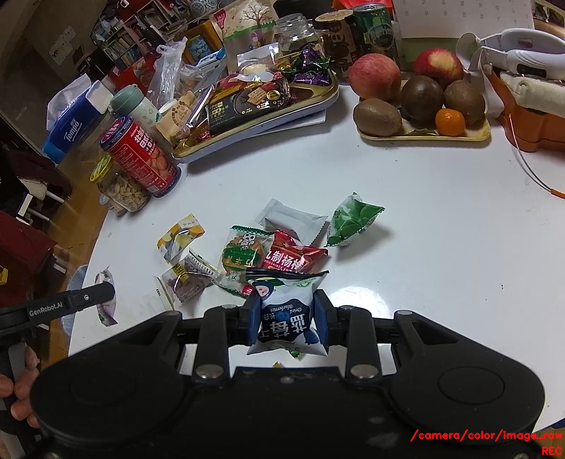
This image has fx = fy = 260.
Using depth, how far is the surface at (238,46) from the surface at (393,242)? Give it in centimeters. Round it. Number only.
54
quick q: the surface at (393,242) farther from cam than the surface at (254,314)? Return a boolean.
true
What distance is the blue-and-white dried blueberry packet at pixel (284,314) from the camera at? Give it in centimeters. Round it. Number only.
12
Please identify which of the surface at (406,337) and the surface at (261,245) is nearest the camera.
surface at (406,337)
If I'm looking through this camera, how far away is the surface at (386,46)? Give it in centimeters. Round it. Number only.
31
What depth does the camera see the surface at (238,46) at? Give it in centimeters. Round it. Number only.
49
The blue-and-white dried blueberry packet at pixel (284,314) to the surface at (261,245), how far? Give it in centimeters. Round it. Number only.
17
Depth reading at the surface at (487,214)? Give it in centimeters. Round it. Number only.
22
